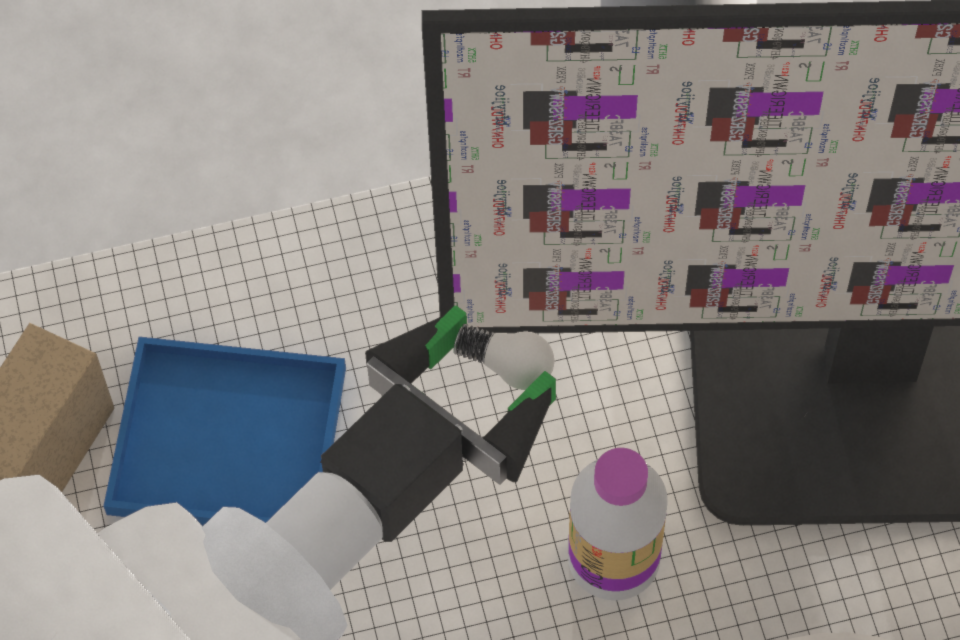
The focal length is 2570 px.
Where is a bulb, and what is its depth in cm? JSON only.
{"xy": [507, 354], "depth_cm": 126.4}
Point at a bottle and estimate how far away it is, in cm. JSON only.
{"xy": [616, 525], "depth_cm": 144.8}
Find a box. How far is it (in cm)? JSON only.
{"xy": [49, 406], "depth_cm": 151.1}
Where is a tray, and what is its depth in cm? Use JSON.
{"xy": [222, 428], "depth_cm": 158.5}
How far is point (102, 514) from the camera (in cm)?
156.4
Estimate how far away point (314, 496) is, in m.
1.21
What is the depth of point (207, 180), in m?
2.60
